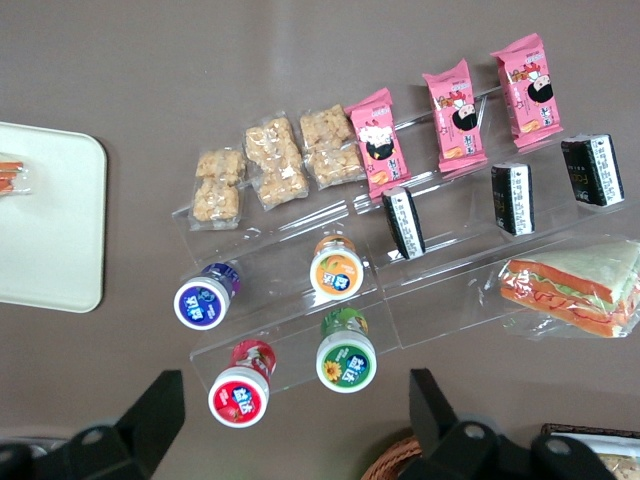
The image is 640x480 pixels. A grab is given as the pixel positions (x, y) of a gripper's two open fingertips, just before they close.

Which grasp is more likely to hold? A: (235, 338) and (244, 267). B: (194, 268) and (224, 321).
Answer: B

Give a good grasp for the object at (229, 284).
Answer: [[183, 273], [234, 318]]

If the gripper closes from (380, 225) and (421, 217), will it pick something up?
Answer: Yes

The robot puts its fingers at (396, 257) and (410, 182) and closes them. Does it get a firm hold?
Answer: Yes

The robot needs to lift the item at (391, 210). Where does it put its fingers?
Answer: [[379, 227], [422, 213]]

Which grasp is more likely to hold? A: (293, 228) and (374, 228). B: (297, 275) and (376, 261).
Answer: B

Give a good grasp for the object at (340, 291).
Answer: [[303, 269], [370, 266]]

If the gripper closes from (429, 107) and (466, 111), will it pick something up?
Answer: No

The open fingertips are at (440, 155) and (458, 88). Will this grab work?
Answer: No

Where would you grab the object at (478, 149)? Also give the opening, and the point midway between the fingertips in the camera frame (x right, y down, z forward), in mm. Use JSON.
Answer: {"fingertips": [[416, 129], [482, 117]], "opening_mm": 86, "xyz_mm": [160, -150, 491]}

